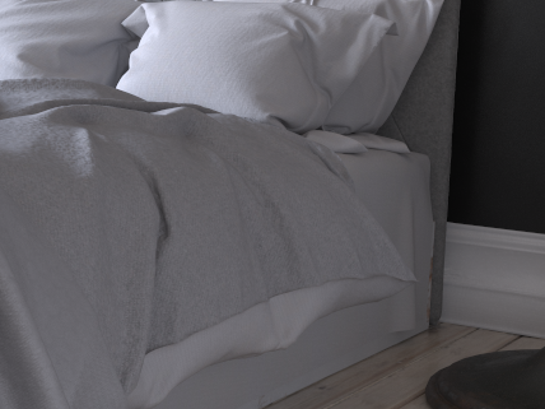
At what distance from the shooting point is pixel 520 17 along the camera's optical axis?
137 inches

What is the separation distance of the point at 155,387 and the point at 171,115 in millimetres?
715

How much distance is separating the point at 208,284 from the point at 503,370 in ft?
3.13

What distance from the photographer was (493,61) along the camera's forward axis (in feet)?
11.6

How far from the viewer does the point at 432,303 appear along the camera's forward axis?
11.7ft

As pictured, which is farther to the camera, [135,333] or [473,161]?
[473,161]

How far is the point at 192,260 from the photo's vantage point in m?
2.23

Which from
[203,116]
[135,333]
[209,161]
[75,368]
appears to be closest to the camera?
[75,368]

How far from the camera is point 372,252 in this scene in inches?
107

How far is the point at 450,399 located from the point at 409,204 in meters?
0.76

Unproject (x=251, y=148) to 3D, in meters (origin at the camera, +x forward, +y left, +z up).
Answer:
(2.66, 0.05, 0.13)

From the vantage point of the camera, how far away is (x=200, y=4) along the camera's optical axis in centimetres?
338

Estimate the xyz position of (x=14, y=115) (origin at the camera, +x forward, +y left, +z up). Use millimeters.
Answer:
(2645, 577, 200)

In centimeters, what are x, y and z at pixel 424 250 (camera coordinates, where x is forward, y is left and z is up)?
(345, -47, -14)

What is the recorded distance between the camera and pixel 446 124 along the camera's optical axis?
349 centimetres

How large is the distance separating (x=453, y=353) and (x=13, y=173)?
167 cm

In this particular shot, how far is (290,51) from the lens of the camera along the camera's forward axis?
125 inches

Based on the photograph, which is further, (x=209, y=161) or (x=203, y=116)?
(x=203, y=116)

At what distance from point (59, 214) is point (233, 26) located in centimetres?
136

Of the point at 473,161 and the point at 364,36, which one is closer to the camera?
the point at 364,36

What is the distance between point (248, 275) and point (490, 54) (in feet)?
4.98

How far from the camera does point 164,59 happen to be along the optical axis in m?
3.23

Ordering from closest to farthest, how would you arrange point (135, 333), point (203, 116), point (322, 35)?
1. point (135, 333)
2. point (203, 116)
3. point (322, 35)
